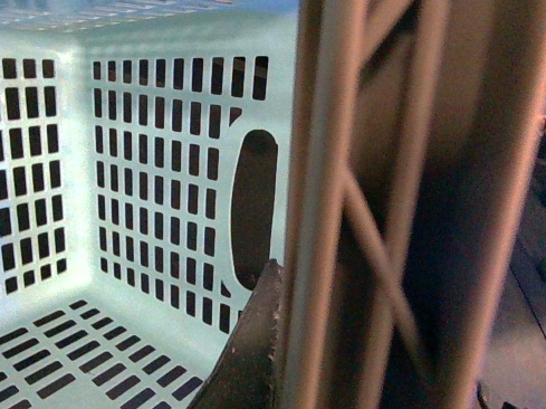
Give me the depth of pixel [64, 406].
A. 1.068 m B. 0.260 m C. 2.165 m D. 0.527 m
B
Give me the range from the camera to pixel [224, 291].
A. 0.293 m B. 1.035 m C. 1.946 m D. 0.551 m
A
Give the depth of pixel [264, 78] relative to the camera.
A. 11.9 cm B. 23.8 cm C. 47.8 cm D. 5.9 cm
B
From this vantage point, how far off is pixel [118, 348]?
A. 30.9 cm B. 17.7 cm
A
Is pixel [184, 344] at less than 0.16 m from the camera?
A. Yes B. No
B
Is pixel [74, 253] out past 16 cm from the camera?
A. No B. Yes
B
